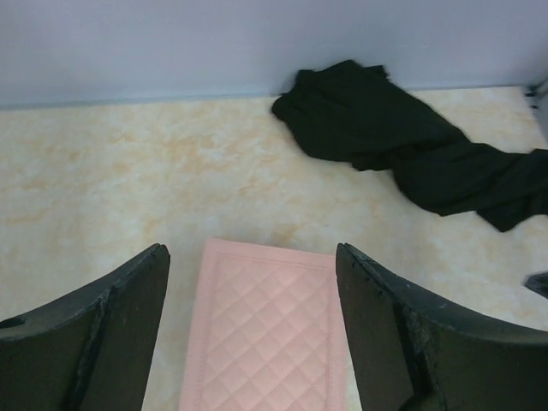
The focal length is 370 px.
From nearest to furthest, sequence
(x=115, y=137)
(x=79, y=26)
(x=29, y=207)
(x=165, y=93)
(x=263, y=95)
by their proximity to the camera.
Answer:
(x=79, y=26) < (x=29, y=207) < (x=115, y=137) < (x=165, y=93) < (x=263, y=95)

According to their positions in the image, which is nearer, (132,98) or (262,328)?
(262,328)

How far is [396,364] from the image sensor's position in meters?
0.088

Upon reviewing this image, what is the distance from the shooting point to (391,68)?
0.666 m

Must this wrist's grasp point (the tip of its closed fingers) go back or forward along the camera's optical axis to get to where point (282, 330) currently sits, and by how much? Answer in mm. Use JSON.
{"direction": "forward", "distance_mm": 257}

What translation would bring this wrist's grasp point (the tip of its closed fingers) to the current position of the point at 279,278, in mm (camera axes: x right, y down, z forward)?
(15, 65, 277)

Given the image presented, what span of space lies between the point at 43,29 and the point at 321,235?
0.474m

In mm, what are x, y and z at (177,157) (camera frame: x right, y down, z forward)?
(-152, -76, 573)

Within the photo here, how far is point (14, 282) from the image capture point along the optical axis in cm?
46.2

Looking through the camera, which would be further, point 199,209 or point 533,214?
point 533,214

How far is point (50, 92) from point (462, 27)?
0.661 m

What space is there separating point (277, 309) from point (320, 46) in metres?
0.408

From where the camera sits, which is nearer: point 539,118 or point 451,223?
point 451,223

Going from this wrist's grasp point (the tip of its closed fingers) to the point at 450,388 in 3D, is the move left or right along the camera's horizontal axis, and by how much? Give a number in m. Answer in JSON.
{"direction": "right", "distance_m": 0.040}

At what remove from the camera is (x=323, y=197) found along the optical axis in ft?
1.956

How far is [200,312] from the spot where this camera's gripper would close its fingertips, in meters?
0.273

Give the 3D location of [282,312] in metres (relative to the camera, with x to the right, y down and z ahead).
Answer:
(0.009, 0.120, 0.413)

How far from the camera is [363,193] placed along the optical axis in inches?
24.12

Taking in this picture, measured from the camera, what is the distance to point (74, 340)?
7.0 centimetres

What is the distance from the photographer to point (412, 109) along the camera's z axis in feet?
2.048

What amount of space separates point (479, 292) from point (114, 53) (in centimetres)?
65.0

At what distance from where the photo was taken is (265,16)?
50.8 centimetres

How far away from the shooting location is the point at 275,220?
0.565 meters

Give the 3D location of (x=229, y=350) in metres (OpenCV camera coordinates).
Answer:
(-0.047, 0.153, 0.387)

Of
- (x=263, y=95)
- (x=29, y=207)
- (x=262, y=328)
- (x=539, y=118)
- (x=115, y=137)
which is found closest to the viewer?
(x=262, y=328)

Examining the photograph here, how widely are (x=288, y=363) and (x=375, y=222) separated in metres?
0.287

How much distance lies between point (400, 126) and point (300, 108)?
0.521 feet
